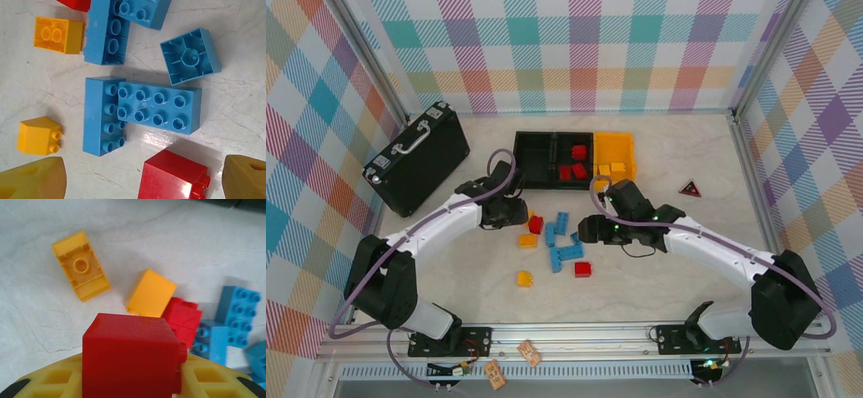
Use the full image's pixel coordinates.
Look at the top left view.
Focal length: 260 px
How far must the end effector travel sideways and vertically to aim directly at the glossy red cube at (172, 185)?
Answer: right 2.1 centimetres; down 7.5 centimetres
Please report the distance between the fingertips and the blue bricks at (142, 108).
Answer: 10.9 centimetres
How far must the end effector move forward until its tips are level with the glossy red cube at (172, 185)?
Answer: 5.6 centimetres
